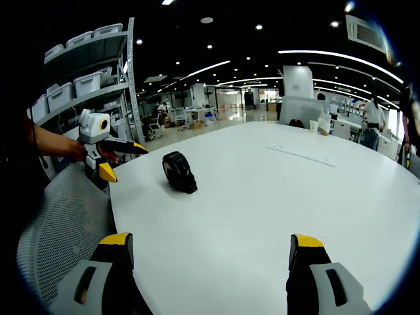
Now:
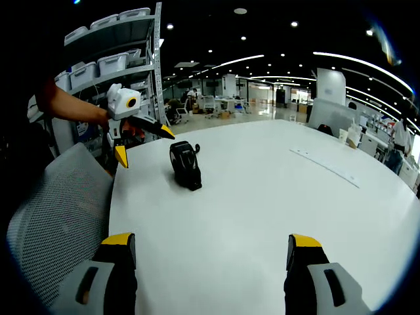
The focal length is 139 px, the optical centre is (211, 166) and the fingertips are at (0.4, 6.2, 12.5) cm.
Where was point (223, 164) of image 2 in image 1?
[210, 168]
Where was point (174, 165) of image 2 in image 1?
[168, 174]
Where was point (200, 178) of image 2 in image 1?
[195, 182]
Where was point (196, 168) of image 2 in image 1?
[189, 174]
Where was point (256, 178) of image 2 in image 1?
[243, 174]
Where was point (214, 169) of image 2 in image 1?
[204, 174]
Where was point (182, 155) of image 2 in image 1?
[177, 163]
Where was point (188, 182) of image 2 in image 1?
[185, 186]
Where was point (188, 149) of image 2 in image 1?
[181, 157]
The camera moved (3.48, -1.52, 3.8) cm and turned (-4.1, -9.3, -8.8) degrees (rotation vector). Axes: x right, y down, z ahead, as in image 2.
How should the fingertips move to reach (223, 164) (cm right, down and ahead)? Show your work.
In image 1: (210, 168)
Lens distortion: too large to triangulate
Depth ≈ 36.7 cm
Right of the camera = (x − centre x) × depth / focal length = (223 − 211) × 36.7 / 139 = 3.2 cm
Down from the camera = (y − centre y) × depth / focal length = (164 − 166) × 36.7 / 139 = -0.5 cm
From the fingertips = (right, down, depth) − fingertips = (3.2, -0.5, 36.7) − (0.4, 6.2, 12.5) = (2.8, -6.7, 24.2) cm
If I closed now, would that point be between the fingertips? no
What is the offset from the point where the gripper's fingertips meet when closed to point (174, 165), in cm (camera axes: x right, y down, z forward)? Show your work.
In image 1: (168, 174)
Lens distortion: small
With the camera's turn undone = (168, 174) rotated by (4.1, 9.3, 8.8) degrees = (192, 159)
Parallax in x = 192 − 174 = 18 px
Pixels from centre = 192 − 211 = -19 px
Depth = (focal length × move right − pixels from centre × move ahead) / parallax = (139 × 3.48 − (-19) × 3.8) / 18 = (483.72 − (-72.2)) / 18 = 555.92 / 18 = 30.9 cm
Right of the camera ≈ -8.5 cm
Down from the camera ≈ -0.4 cm
From the fingertips = (right, down, depth) − fingertips = (-8.5, -0.4, 30.9) − (0.4, 6.2, 12.5) = (-8.9, -6.6, 18.4) cm
If I closed now, would that point be between the fingertips? no
